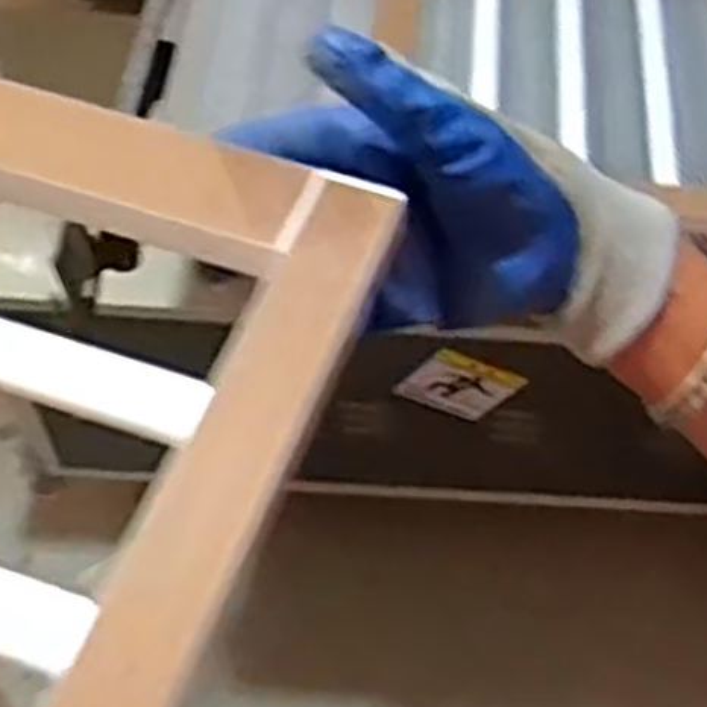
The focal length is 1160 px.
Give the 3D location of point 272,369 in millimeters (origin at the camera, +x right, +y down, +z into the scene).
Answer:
(-23, 4, 341)

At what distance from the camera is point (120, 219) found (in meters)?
0.38

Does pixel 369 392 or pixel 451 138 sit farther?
pixel 369 392

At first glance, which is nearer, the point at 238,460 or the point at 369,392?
the point at 238,460

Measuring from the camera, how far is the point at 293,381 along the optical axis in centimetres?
33.8

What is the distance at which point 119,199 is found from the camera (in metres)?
0.38

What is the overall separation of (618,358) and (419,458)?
3.830 ft

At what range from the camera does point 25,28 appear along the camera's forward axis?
1276 mm

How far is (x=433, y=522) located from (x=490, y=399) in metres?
0.34

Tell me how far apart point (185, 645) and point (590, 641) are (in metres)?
1.47

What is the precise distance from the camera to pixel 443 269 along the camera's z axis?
1.490ft

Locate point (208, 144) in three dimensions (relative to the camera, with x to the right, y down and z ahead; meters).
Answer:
(-0.049, -0.071, 0.389)

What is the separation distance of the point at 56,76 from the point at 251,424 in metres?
1.08

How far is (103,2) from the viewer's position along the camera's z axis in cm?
127.9

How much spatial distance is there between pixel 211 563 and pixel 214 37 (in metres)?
0.74

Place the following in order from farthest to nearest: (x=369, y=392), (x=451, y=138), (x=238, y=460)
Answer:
(x=369, y=392) → (x=451, y=138) → (x=238, y=460)

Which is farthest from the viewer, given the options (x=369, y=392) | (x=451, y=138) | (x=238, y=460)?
(x=369, y=392)

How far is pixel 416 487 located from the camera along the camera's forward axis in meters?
1.64

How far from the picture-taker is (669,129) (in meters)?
0.89

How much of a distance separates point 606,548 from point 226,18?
0.95m

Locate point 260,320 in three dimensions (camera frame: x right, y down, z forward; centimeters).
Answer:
(-2.8, -1.0, 35.1)

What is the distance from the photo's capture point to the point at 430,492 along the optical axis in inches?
64.67

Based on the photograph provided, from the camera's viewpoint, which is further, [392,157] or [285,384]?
[392,157]
